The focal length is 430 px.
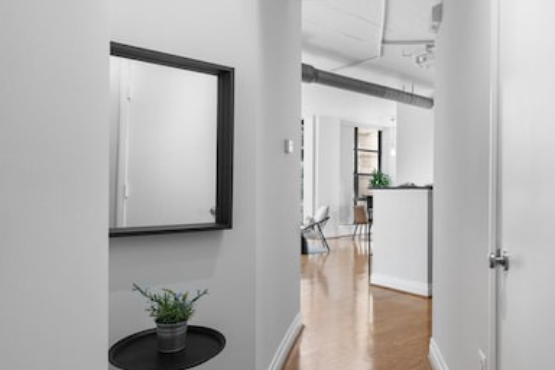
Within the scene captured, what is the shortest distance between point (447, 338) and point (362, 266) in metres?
3.98

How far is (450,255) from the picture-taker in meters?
2.35

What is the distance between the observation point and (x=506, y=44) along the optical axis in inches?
56.3

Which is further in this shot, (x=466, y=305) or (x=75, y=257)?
(x=466, y=305)

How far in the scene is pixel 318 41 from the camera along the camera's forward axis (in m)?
6.11

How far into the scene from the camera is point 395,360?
2782 mm

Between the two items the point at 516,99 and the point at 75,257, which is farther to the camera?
the point at 516,99

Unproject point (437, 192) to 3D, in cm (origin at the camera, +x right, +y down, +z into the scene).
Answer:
(108, 5, 280)

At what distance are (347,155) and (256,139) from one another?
7624 mm

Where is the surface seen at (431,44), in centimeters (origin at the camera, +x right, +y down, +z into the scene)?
(211, -191, 575)

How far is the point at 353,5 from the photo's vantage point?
4.78 meters

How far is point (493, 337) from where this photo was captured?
1.48 meters

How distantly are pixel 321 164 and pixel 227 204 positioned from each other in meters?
7.25

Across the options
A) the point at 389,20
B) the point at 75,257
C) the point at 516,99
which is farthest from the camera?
the point at 389,20

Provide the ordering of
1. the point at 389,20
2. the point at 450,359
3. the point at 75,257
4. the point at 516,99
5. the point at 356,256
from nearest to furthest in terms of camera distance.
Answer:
the point at 75,257 → the point at 516,99 → the point at 450,359 → the point at 389,20 → the point at 356,256

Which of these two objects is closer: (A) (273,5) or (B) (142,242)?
(B) (142,242)

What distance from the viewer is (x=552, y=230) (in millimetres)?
1041

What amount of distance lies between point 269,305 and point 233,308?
0.48m

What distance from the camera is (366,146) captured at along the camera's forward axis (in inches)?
399

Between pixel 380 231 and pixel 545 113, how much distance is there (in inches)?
159

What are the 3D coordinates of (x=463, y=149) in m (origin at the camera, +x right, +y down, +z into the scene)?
(0.93, -0.18, 2.07)

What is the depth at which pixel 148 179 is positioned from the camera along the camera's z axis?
193cm

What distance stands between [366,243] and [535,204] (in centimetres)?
814
